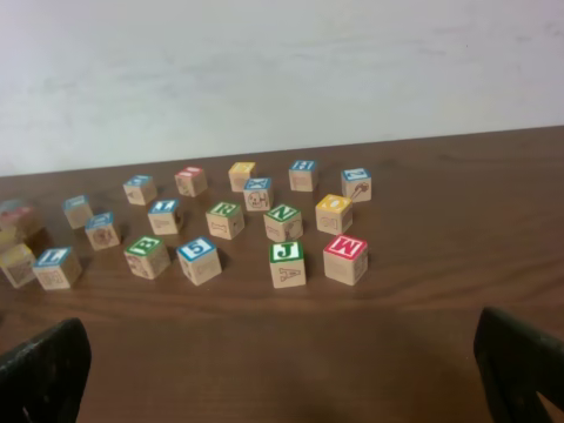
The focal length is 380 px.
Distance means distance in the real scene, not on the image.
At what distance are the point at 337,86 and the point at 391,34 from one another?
3.84 inches

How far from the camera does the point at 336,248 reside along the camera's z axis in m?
0.341

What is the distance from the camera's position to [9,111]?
0.603m

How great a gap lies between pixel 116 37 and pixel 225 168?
24.1 centimetres

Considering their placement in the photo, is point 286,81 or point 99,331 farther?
point 286,81

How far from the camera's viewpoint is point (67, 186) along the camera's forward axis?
60.1 cm

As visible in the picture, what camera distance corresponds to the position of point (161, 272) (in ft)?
1.266

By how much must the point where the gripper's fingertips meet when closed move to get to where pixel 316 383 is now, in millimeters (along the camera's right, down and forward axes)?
(26, 84, 168)

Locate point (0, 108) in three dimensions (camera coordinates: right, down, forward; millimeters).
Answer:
(-456, -167, 601)

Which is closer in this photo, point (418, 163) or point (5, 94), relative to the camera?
point (418, 163)

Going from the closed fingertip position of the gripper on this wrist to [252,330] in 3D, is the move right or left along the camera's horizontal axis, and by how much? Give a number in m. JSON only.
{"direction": "left", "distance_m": 0.022}

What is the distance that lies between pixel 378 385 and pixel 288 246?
0.139 m

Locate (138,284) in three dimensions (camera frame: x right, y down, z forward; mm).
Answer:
(-143, 73, 376)

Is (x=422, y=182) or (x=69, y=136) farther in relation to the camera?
(x=69, y=136)

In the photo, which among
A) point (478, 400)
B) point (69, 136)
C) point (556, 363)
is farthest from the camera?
point (69, 136)

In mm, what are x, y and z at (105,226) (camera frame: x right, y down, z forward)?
(-199, 17, 425)

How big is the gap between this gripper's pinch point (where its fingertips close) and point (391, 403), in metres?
0.189

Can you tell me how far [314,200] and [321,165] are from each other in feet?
0.325

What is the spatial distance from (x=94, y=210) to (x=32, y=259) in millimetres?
130

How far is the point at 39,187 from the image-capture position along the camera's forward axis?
610mm

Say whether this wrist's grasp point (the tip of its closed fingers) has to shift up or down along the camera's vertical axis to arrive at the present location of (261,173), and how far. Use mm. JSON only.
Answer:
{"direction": "up", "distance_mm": 90}

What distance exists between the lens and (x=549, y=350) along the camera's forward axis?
0.234 feet

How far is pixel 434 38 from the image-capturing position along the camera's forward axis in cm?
51.8

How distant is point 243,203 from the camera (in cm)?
48.5

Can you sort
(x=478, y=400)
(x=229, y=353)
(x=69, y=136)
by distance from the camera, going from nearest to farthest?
(x=478, y=400) < (x=229, y=353) < (x=69, y=136)

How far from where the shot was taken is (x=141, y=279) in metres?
0.382

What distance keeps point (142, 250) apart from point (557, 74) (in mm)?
593
